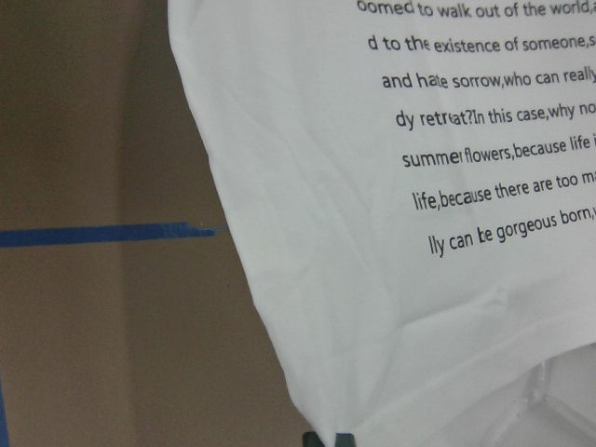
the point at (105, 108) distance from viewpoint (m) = 0.249
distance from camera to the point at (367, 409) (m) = 0.173
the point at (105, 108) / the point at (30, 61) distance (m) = 0.045
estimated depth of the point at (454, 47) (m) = 0.218
